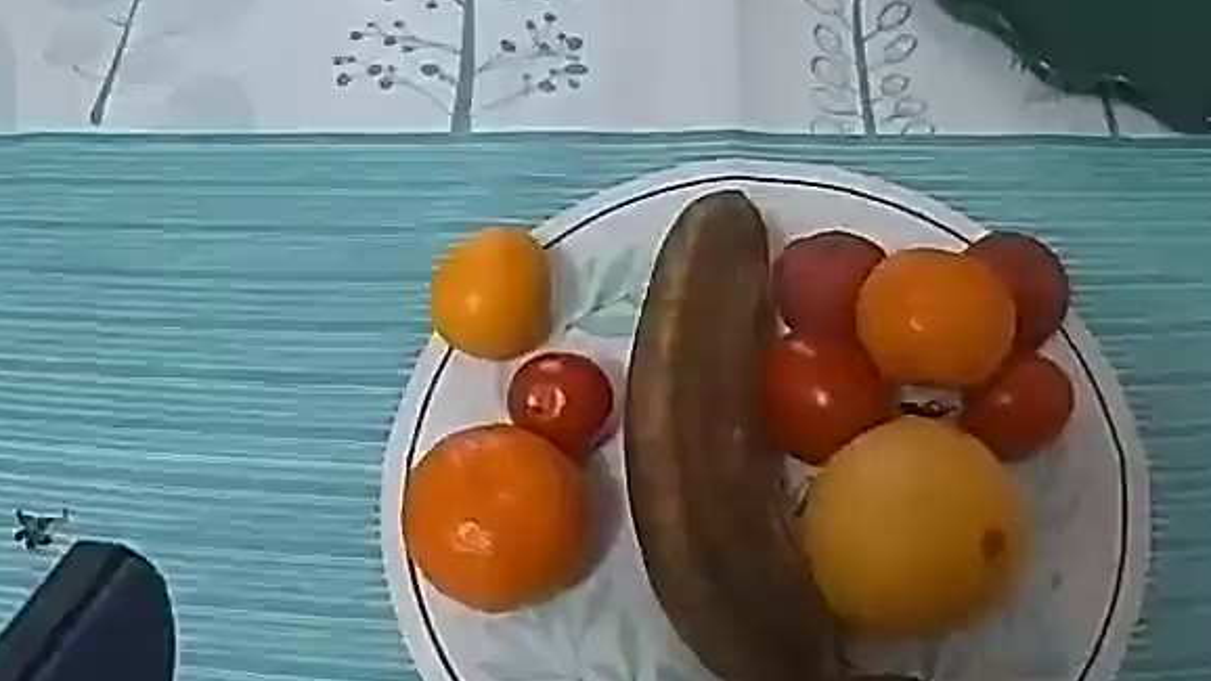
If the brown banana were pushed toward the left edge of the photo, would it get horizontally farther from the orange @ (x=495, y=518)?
No
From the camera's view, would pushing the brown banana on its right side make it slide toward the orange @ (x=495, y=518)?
Yes
